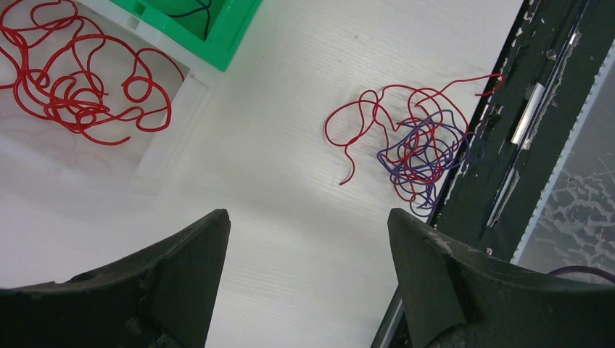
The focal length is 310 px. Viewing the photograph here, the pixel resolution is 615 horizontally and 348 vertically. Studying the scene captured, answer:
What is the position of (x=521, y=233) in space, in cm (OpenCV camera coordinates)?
(24.9, 6.9, 36.9)

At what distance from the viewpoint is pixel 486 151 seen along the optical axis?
0.345 meters

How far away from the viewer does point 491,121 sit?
0.339 m

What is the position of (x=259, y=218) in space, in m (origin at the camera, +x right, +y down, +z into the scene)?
(-0.054, 0.044, 0.316)

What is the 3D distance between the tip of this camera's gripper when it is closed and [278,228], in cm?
17.9

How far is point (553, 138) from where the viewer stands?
0.353 m

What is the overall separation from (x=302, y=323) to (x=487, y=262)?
30.6 cm

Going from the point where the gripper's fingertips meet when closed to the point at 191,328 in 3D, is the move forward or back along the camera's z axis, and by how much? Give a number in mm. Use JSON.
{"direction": "back", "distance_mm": 48}

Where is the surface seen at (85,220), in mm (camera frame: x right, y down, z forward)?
(-211, 42, 288)

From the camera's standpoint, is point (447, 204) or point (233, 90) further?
point (447, 204)

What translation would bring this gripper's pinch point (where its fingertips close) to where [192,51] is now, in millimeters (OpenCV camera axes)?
(-85, -108, 77)

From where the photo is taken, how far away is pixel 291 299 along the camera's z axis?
13.37 inches

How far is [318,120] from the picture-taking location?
308mm

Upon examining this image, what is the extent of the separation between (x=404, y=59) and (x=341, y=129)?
0.307ft

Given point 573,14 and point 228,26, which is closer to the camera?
point 228,26

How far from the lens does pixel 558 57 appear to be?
1.103ft

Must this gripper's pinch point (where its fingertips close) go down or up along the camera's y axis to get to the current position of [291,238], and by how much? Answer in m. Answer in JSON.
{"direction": "down", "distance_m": 0.047}

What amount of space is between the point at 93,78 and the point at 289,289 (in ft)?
0.889

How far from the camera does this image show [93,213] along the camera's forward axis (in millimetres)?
288

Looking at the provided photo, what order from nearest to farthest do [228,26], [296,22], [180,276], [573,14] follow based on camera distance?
[180,276] → [228,26] → [296,22] → [573,14]

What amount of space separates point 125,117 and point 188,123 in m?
0.066

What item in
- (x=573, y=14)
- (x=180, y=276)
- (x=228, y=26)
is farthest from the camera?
(x=573, y=14)

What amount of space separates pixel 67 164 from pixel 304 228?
0.738 feet

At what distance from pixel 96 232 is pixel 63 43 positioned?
0.166 m

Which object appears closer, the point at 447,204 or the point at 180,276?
the point at 180,276

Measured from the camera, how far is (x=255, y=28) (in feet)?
0.927

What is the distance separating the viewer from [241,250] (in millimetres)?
320
